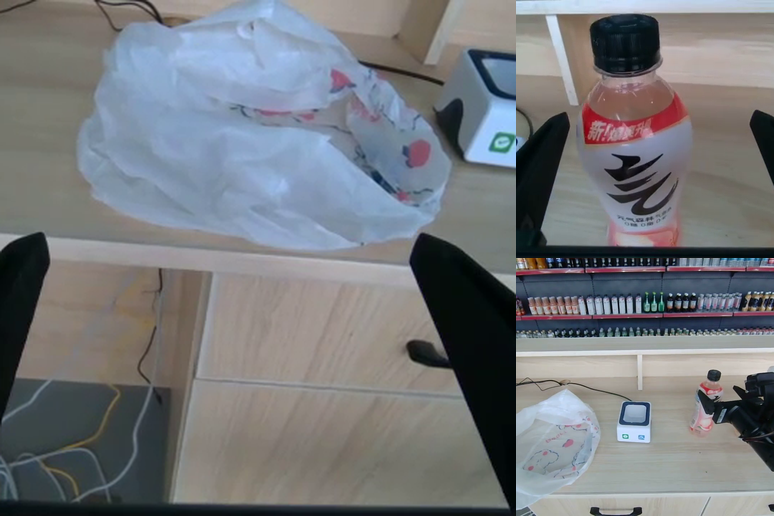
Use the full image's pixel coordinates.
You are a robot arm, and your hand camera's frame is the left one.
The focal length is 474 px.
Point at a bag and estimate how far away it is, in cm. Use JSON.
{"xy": [258, 130], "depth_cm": 23.9}
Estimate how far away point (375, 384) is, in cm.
42.7
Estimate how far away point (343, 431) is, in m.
0.491
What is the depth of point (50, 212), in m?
0.328
